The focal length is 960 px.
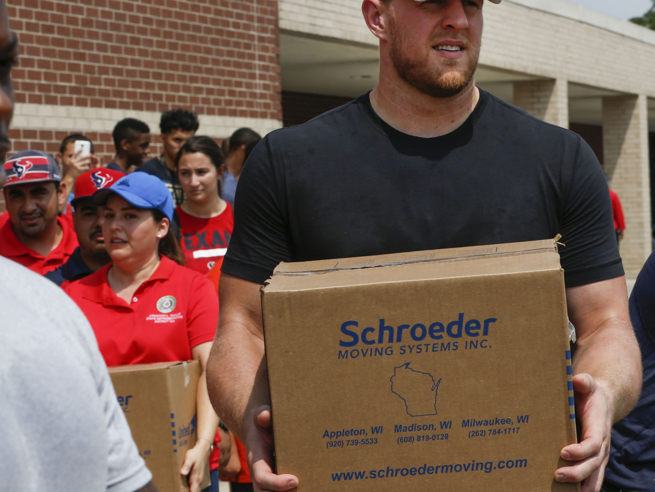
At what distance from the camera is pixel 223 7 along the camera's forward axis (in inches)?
443

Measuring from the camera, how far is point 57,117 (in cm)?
966

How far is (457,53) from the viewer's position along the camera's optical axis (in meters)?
2.41

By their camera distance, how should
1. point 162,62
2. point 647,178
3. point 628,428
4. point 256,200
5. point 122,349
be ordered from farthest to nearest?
point 647,178 → point 162,62 → point 122,349 → point 628,428 → point 256,200

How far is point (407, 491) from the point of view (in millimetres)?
2003

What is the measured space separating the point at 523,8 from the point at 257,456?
50.3 feet

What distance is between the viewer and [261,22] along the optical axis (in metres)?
11.6

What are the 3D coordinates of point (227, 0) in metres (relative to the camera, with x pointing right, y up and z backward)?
(-1.17, 2.86, -11.27)

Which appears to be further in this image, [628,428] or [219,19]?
[219,19]

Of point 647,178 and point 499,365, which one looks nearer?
point 499,365

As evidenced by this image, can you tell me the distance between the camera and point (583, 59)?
18.3m

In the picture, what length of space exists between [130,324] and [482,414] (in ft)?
8.24

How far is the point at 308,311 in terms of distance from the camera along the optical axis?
1957mm

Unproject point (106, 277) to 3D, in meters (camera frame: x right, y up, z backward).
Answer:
(-1.01, -0.14, -4.46)

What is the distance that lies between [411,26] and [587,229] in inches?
26.6

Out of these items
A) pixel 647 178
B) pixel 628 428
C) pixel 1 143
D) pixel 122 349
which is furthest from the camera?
pixel 647 178

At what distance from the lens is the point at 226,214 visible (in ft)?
20.2

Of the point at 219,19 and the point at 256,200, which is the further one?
the point at 219,19

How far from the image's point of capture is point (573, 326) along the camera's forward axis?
8.01ft

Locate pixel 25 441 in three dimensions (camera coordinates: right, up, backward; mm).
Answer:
(-389, -252, -1273)

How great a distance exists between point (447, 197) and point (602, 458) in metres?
0.71

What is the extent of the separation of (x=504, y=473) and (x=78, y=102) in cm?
859

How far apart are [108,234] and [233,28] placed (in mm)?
7313
